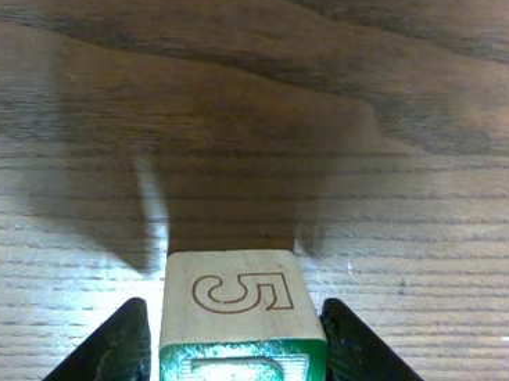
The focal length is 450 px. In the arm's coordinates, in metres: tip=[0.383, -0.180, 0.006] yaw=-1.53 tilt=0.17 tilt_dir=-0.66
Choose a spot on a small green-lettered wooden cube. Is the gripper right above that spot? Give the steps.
Small green-lettered wooden cube: pixel (243, 353)
Going straight down, the gripper lands at: (224, 324)
Gap right in the picture ≈ 0.001 m
Gap up in the picture ≈ 0.007 m (measured parallel to the ground, though from here the point appears below the landing spot)
Picture right, in the arm's axes = (cos(yaw), sin(yaw)) = (cos(-1.53), sin(-1.53)) = (0.041, -0.999)
Picture up, in the arm's axes = (-sin(yaw), cos(yaw)) = (0.999, 0.041)
Move = gap right · picture right + gap up · picture up = 0.001 · (0.041, -0.999) + 0.007 · (0.999, 0.041) = (0.007, -0.001) m
Target = tip + move = (0.383, -0.180) + (0.007, -0.001) = (0.390, -0.181) m
Distance to move = √(0.007² + (-0.001)²) = 0.007 m
Lined up (within 0.02 m)? 0.007 < 0.02, so yes
